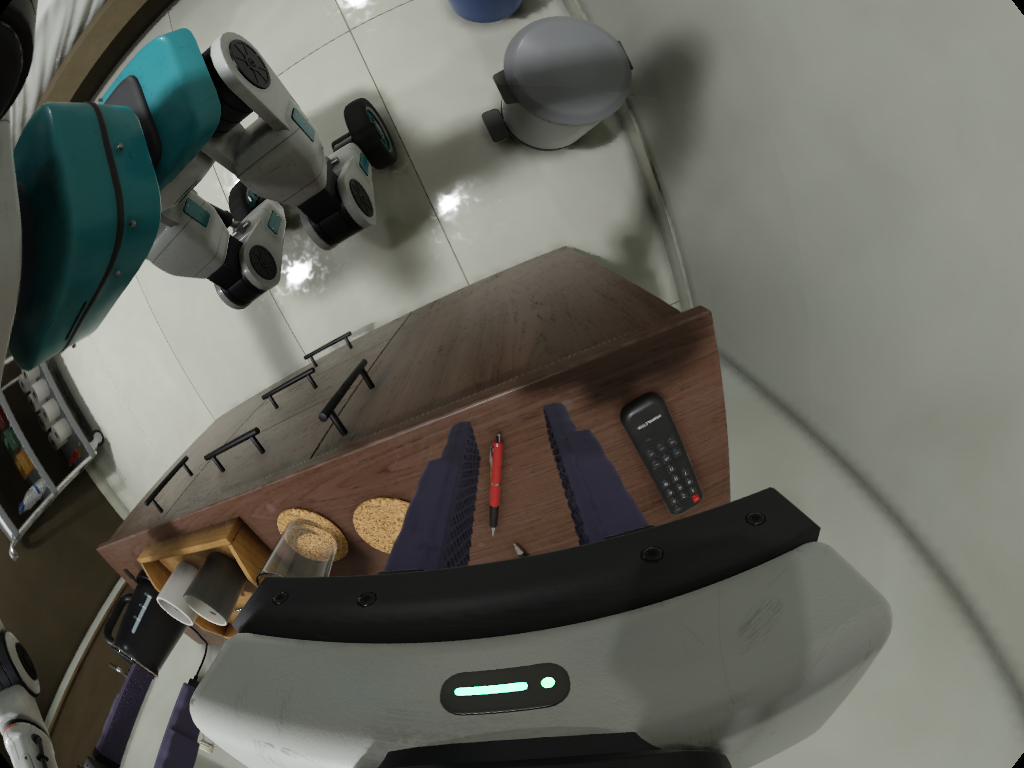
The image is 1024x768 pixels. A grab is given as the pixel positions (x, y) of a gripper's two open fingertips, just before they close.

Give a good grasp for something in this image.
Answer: [[637, 472], [691, 441]]

